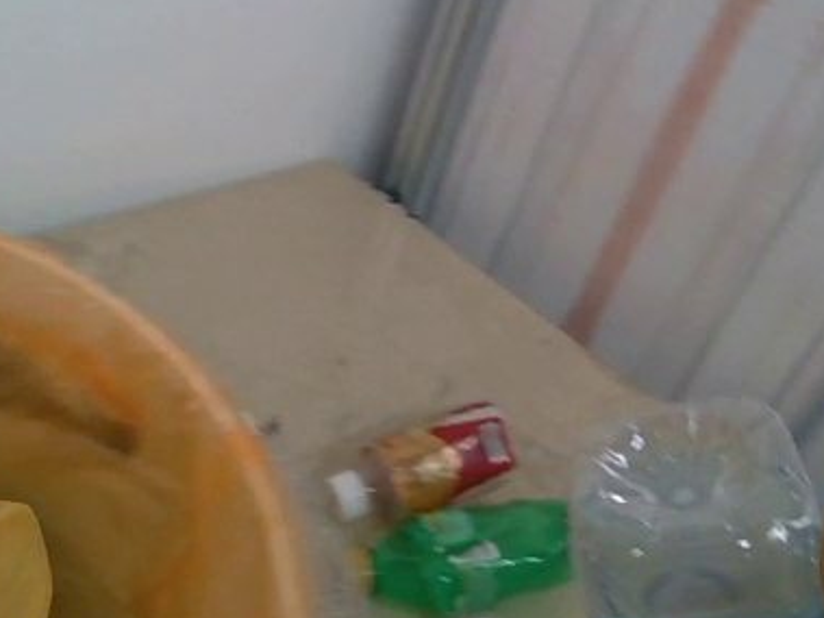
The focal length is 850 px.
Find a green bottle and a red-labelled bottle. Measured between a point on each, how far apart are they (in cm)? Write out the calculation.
Green bottle: pixel (455, 562), depth ≈ 50.5 cm
Red-labelled bottle: pixel (420, 466), depth ≈ 54.9 cm
Difference across the image ≈ 4.9 cm
Depth difference = 54.9 - 50.5 = 4.4 cm
Straight-line distance = √(difference across the image² + depth difference²) = √(4.9² + 4.4²) = 6.6 cm
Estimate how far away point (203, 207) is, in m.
0.809
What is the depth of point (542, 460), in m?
0.658
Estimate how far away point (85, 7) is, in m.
0.642
